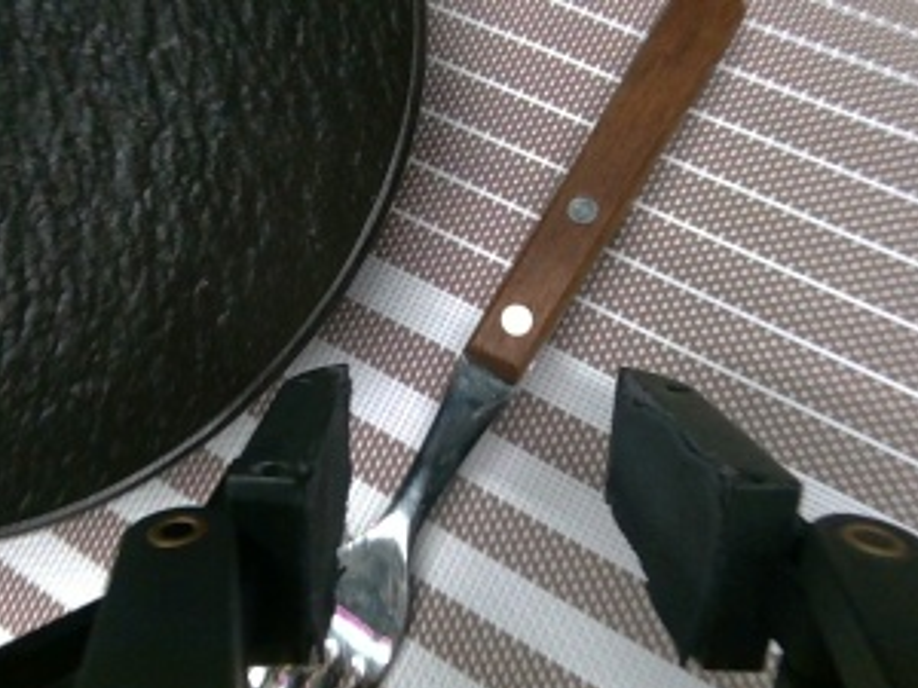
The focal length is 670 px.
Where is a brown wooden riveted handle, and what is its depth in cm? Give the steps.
Position in the image: (693, 32)
Endpoints: (575, 162), (635, 198)
Span in pixels = sqrt((635 - 575)^2 + (198 - 162)^2) = 70 px
Physical span ≈ 1.5 cm
Depth = focal length * physical span / span in pixels = 670 * 1.5 / 70 = 14.4 cm
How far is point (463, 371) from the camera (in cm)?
14.0
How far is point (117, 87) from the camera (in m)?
0.16
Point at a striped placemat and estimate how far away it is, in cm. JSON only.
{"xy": [827, 279], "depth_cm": 13.9}
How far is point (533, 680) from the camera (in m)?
0.13
